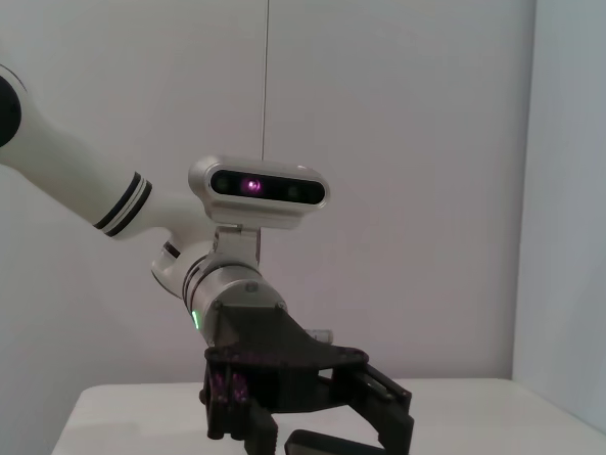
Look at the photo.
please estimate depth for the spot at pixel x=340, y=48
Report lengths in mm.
788 mm.
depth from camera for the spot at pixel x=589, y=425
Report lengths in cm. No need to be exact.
Close to 67 cm.
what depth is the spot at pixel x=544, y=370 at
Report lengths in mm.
It's roughly 761 mm from the lens.
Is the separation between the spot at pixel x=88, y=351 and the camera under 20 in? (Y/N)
N.
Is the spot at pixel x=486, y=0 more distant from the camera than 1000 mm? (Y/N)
N.
